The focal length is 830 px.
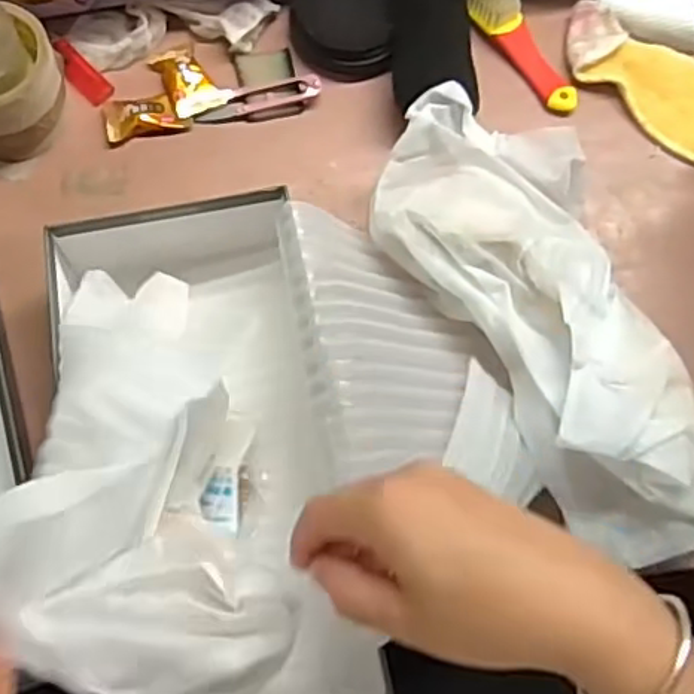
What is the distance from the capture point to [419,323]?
0.543 metres

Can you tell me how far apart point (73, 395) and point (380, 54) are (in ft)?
1.218

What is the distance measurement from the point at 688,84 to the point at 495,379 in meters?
0.286

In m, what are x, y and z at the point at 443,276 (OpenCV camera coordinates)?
(0.059, -0.048, 0.541)

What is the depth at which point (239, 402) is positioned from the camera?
53.9 cm

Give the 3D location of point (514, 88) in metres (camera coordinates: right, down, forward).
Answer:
(0.128, -0.203, 0.645)

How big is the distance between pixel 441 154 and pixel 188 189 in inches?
7.40

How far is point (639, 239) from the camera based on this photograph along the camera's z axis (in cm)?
63.6

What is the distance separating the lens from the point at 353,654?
498mm

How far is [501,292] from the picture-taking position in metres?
0.549

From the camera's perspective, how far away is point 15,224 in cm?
58.5

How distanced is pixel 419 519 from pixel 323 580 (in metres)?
0.066

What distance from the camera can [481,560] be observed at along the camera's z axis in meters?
0.330

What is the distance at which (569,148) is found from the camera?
0.579 metres

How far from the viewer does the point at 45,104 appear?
0.560 meters

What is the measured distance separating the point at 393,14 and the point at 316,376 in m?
0.301

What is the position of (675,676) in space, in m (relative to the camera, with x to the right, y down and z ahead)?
(0.112, 0.112, 0.328)
